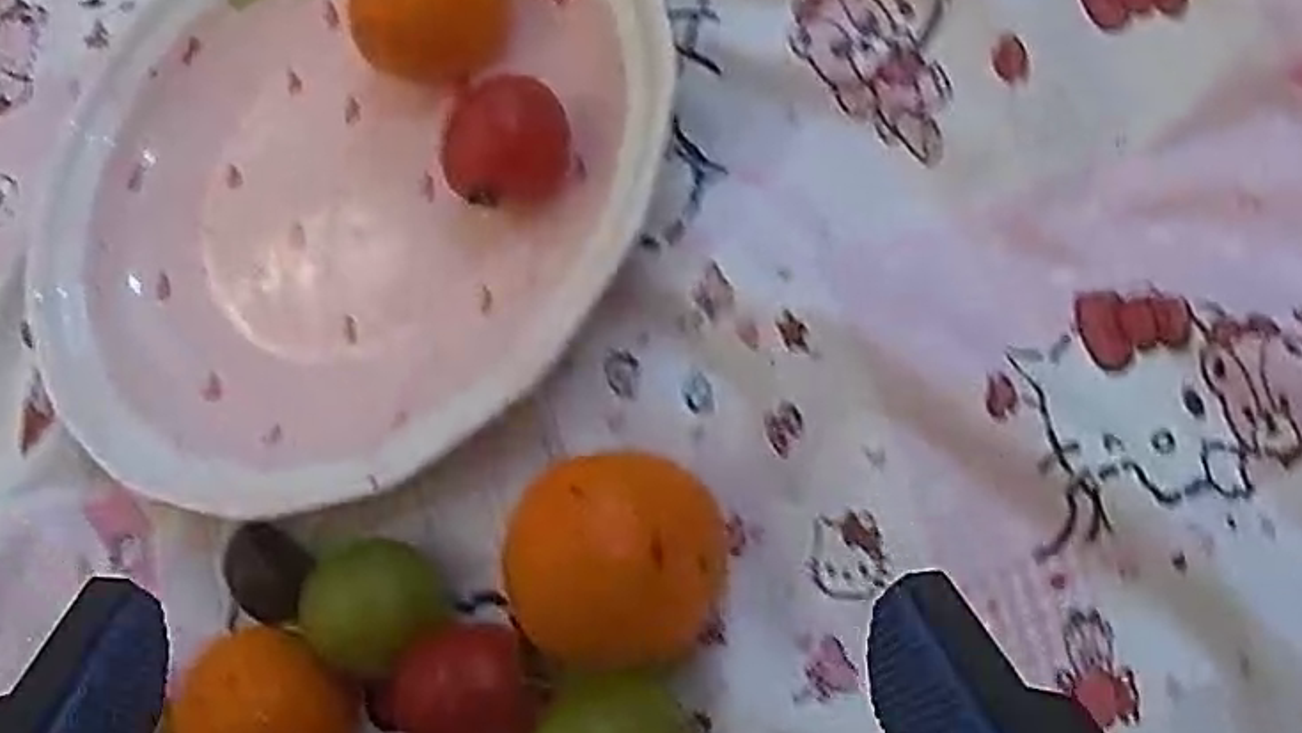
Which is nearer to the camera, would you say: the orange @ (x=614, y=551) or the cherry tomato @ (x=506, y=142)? the orange
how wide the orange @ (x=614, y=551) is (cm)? 4.2 cm
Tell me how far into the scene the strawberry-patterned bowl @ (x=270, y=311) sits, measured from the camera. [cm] 29.8 cm
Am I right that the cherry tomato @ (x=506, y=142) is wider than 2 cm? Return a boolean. true
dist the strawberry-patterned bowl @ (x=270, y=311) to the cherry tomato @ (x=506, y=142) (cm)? 8.6 cm
